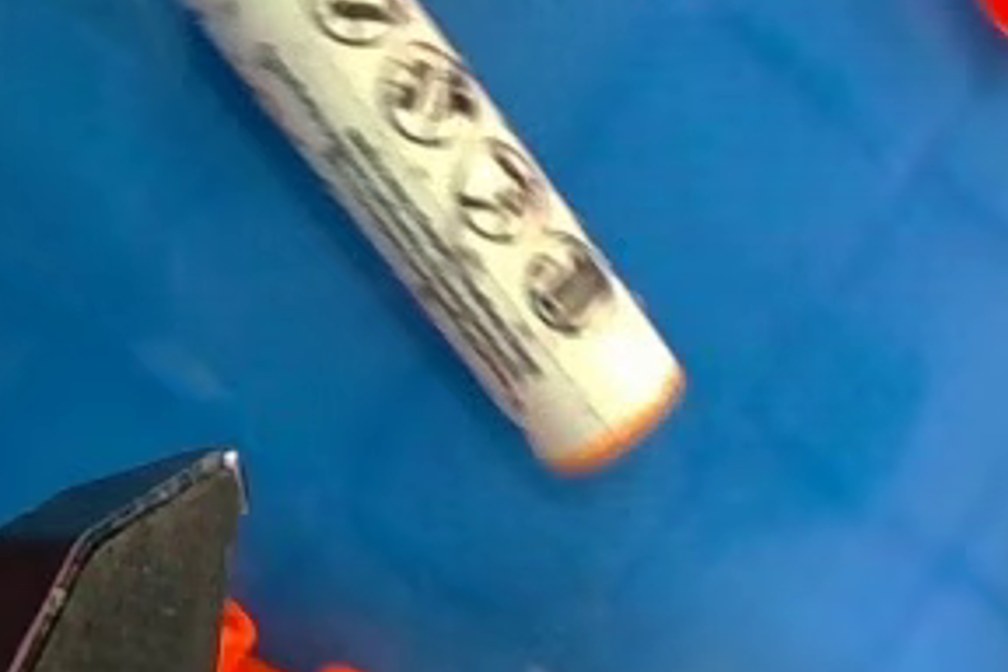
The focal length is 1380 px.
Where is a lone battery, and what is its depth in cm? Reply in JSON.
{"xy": [428, 173], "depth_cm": 11.5}
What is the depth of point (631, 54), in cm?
12.6
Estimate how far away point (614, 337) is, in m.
0.122
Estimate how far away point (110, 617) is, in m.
0.076
